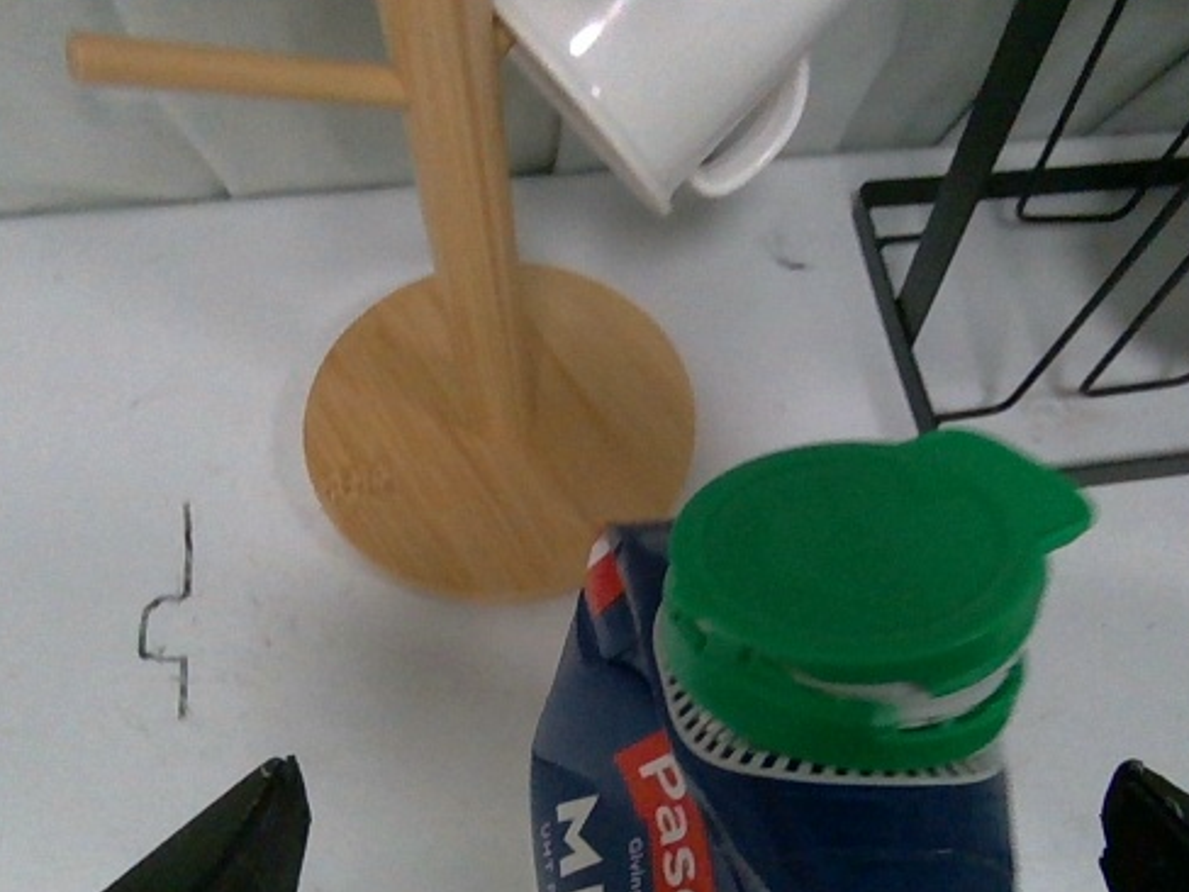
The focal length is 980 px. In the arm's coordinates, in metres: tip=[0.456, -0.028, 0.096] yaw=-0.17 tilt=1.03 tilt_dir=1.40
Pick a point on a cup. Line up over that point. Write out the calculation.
Cup: at (676, 62)
Going straight down, the gripper lands at: (682, 768)
Offset right in the picture: about 0.006 m
Offset up in the picture: about 0.155 m
Picture right, in the arm's axes = (cos(yaw), sin(yaw)) = (cos(-0.17), sin(-0.17)) = (0.986, -0.169)
Picture up, in the arm's axes = (-sin(yaw), cos(yaw)) = (0.169, 0.986)
Move = offset right * picture right + offset up * picture up = 0.006 * (0.986, -0.169) + 0.155 * (0.169, 0.986) = (0.032, 0.152) m
Goal = tip + move = (0.456, -0.028) + (0.032, 0.152) = (0.488, 0.124) m
Length of the move = sqrt(0.032^2 + 0.152^2) = 0.155 m
Lined up already (within 0.02 m)? 0.155 >= 0.02, so no
